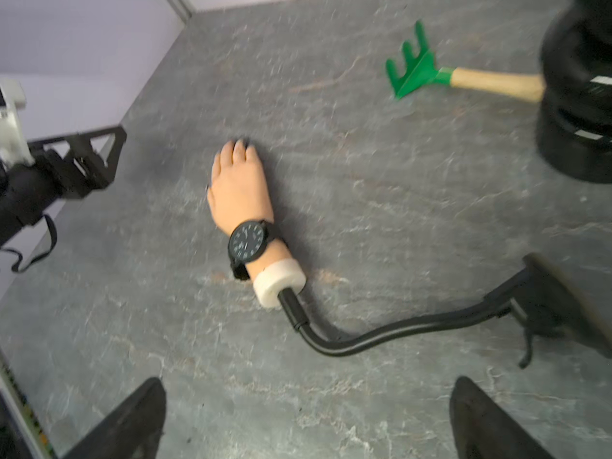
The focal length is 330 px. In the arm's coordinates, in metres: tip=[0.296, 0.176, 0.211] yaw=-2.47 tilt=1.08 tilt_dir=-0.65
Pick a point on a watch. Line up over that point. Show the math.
Watch: pixel (251, 237)
Spot straight below the gripper: (410, 424)
Offset right in the image ≈ -0.118 m
Offset up in the image ≈ 0.145 m
Image right, in the arm's axes = (cos(yaw), sin(yaw)) = (cos(-2.47), sin(-2.47)) = (-0.783, -0.622)
Image up, in the arm's axes = (-sin(yaw), cos(yaw)) = (0.622, -0.783)
Move = offset right × image right + offset up × image up = -0.118 × (-0.783, -0.622) + 0.145 × (0.622, -0.783) = (0.183, -0.040) m
Goal = tip + move = (0.296, 0.176) + (0.183, -0.040) = (0.479, 0.136) m
Distance to move = √(0.183² + (-0.040)²) = 0.187 m
Lined up before moving (within 0.02 m)? 0.187 ≥ 0.02, so no
